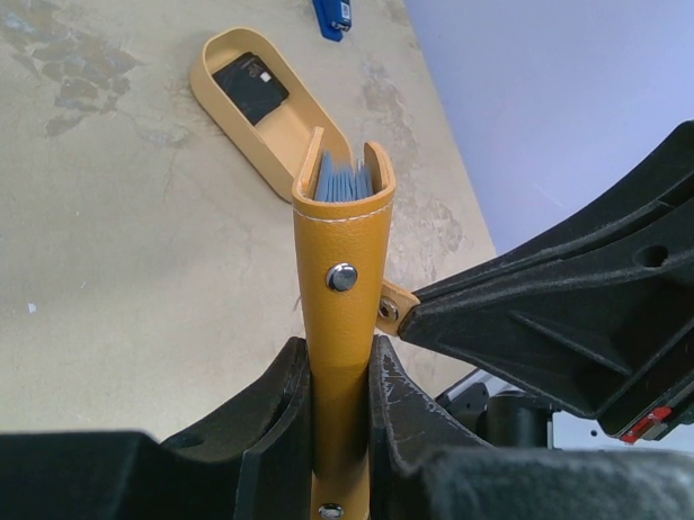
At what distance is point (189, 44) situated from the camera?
19.86 inches

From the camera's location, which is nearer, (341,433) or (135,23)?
(341,433)

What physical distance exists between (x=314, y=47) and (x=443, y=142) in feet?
0.818

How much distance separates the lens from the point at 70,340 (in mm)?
368

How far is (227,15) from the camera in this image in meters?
0.547

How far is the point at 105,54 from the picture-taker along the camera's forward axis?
444 millimetres

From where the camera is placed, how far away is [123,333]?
0.392m

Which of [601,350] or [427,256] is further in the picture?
[427,256]

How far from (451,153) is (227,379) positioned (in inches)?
20.08

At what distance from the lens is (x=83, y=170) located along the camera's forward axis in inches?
16.00

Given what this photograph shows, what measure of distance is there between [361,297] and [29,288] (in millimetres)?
347

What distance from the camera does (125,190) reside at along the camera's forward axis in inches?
16.70

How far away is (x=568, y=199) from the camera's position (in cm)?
70.2

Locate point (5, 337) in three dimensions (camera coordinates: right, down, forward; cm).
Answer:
(-23.7, 5.4, 34.4)

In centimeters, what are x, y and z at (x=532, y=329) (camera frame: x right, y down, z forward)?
(6.4, 2.4, 16.3)

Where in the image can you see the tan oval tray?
(279, 143)

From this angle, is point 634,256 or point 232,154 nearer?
point 634,256

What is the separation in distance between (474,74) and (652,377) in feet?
2.282
